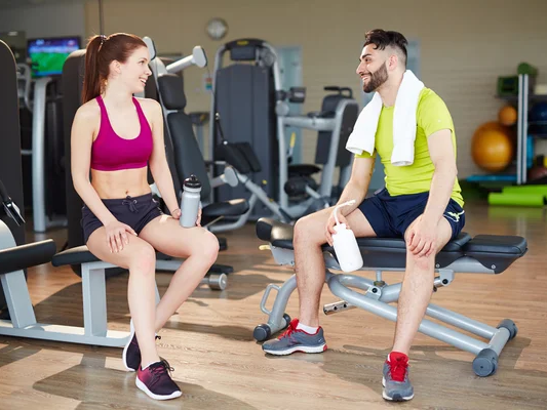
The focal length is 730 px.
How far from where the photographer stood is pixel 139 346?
2.31m

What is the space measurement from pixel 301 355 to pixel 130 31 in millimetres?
8925

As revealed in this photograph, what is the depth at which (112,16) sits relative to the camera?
10.8 m

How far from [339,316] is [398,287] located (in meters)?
0.64

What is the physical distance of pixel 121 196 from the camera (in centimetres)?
240

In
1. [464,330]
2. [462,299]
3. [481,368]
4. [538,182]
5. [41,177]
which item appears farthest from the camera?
[538,182]

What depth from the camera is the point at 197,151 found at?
3997mm

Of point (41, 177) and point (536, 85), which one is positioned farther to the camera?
point (536, 85)

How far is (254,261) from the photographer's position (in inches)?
177

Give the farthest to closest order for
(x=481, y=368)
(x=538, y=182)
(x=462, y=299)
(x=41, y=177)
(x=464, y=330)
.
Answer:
(x=538, y=182), (x=41, y=177), (x=462, y=299), (x=464, y=330), (x=481, y=368)

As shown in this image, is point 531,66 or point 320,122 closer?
point 320,122

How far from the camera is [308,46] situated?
985 cm

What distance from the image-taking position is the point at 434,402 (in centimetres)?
213

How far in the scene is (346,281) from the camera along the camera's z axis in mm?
2729

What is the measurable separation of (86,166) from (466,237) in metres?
1.25

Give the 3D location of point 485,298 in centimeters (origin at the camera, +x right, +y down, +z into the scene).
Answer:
(100, 44, 344)

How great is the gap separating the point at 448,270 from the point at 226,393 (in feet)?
2.75

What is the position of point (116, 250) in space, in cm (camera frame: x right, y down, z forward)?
(-48, 14, 227)

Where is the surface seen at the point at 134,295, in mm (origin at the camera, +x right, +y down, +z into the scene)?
(-418, 274, 2218)

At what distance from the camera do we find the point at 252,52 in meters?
5.92

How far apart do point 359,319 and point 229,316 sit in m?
0.56

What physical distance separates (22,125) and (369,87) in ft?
17.7

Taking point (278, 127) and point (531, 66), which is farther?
point (531, 66)
